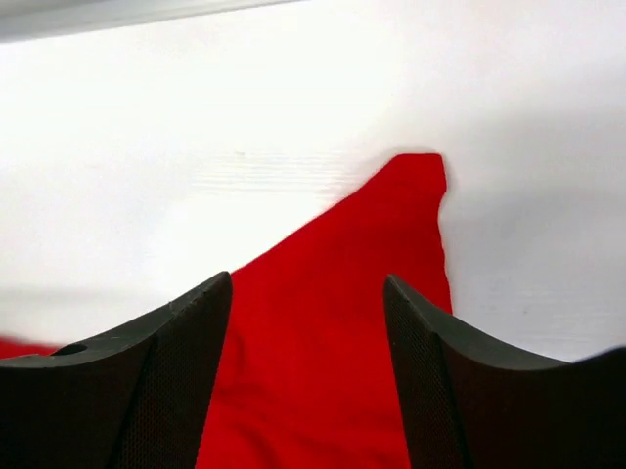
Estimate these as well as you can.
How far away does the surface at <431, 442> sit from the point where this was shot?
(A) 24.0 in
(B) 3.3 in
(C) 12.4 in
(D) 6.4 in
B
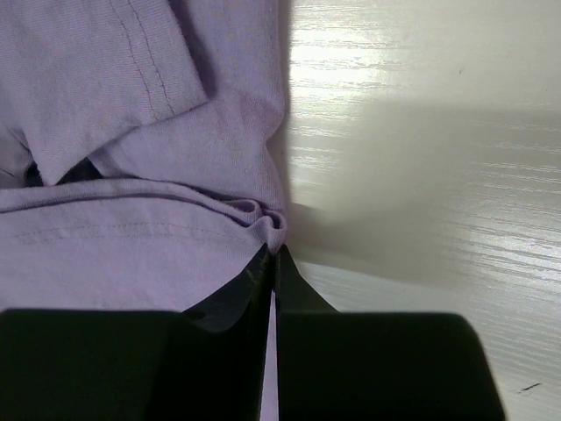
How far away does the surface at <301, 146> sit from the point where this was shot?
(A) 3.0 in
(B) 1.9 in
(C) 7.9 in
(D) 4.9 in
D
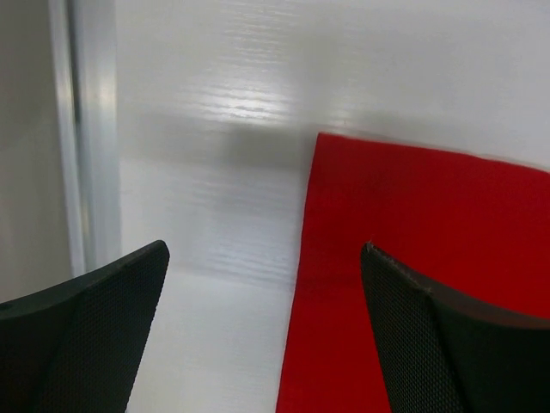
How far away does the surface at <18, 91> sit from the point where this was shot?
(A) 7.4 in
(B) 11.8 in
A
